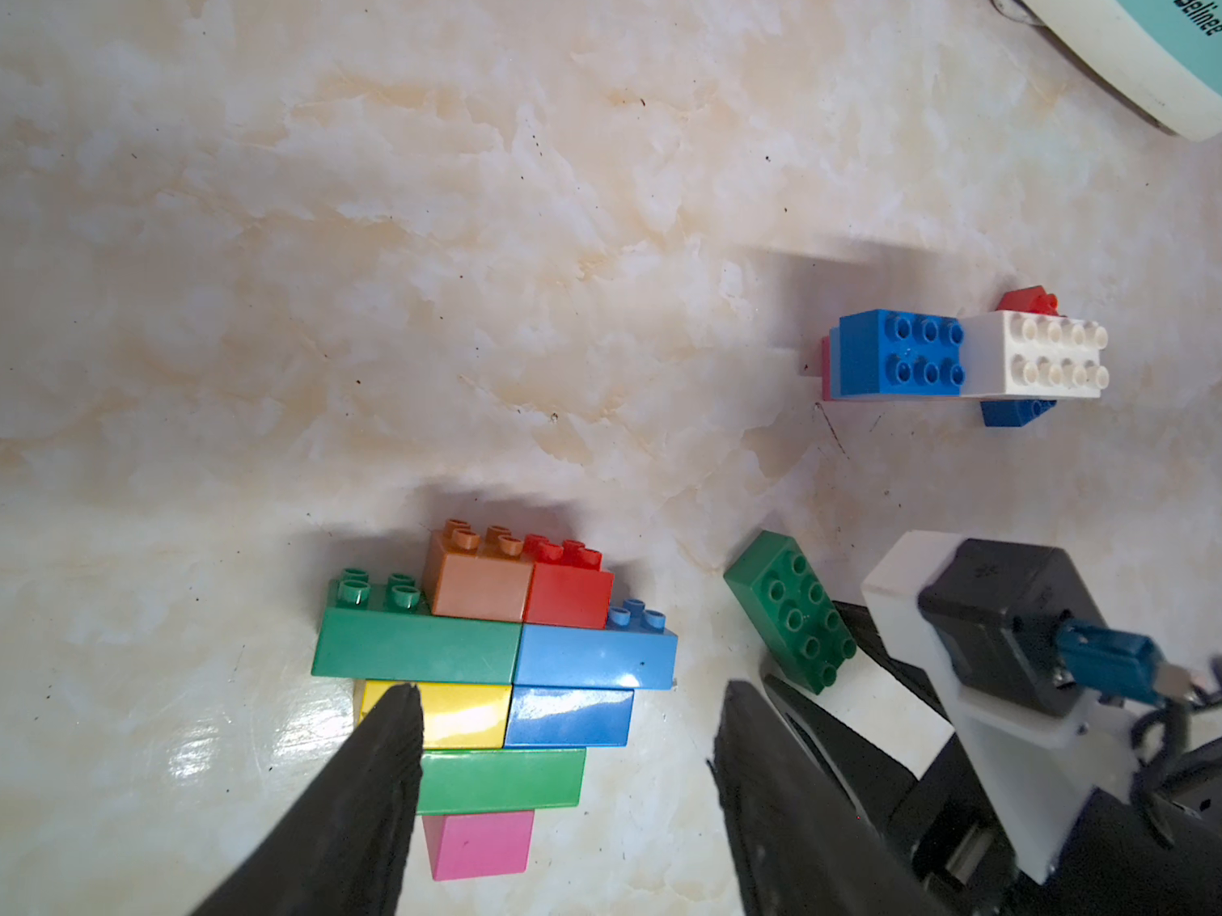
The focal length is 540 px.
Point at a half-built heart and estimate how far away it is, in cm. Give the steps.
Location: (539, 660)
Edge pixels: (428, 544), (579, 797)
Apparent span = sqrt((579 - 428)^2 + (797 - 544)^2) = 295 px
True span ≈ 9.6 cm
Distance from the camera = focal length * true span / apparent span = 540 * 9.6 / 295 = 17.6 cm
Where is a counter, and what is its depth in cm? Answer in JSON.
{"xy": [200, 282], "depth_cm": 17.7}
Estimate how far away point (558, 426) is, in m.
0.222
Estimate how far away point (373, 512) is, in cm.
19.5
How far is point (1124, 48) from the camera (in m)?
0.349
